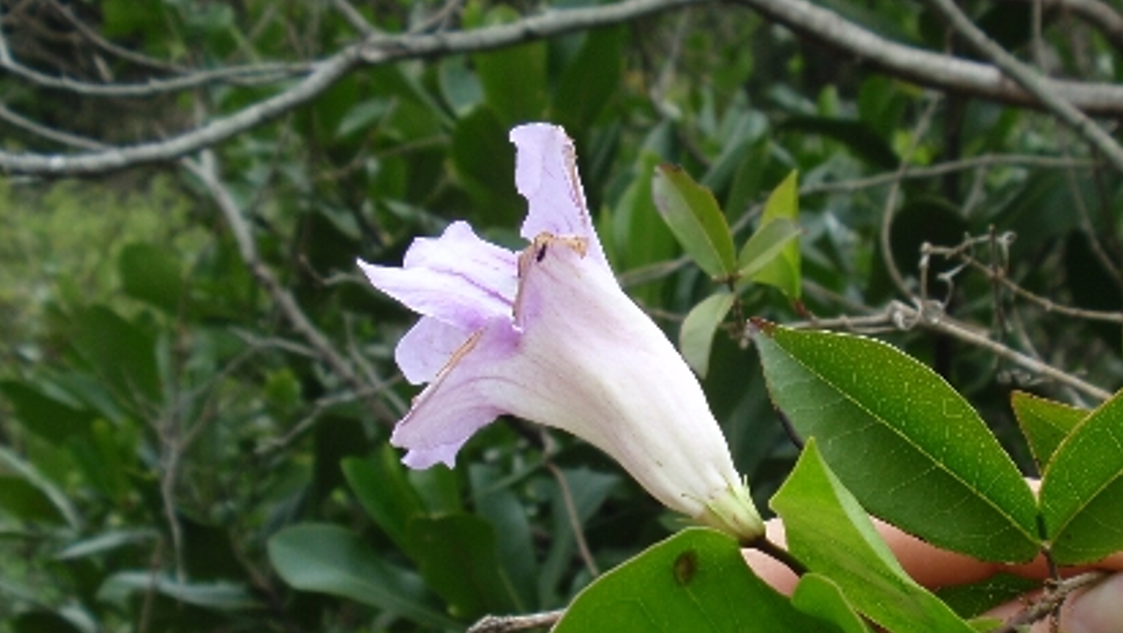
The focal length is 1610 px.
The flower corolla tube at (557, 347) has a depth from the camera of 28 cm.
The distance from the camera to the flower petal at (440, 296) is 29 cm.
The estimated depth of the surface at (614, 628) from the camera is 24 cm.
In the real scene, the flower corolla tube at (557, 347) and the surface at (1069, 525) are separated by 10 cm, point to point.
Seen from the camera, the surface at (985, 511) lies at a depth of 29 cm.
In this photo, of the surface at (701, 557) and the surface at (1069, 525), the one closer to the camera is the surface at (701, 557).
